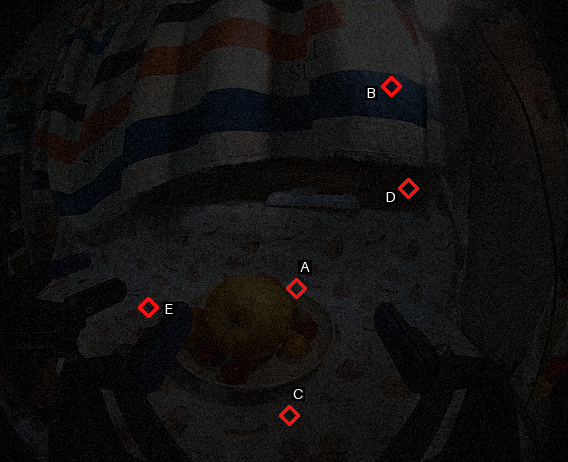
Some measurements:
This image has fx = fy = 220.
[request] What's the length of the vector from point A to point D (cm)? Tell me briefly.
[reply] The direct distance between point A and point D works out to 24.7 cm.
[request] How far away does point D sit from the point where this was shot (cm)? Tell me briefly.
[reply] The range from the camera to point D is 30.5 cm.
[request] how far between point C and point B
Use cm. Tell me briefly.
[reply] distance from point C to point B is roughly 37.2 cm
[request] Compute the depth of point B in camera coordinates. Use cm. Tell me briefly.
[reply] From the lens, point B is about 19.8 cm away.
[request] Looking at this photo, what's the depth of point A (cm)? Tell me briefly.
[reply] In camera coordinates, point A has a depth of 35.4 cm.
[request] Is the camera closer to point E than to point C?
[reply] Nope.
